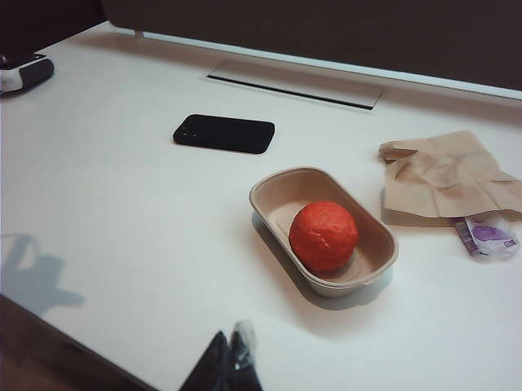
Input: If a finger tracing straight across the picture must touch the orange at [324, 235] before the black phone, does it start from the right or left?
Output: right
Input: If the orange at [324, 235] tows the black phone behind it, which way is the pair heading in the image, right or left?
Output: right
Input: Scanning sideways across the image, starting from which edge, left or right, would the crumpled brown paper bag at [448, 178] turn up later?
Output: left
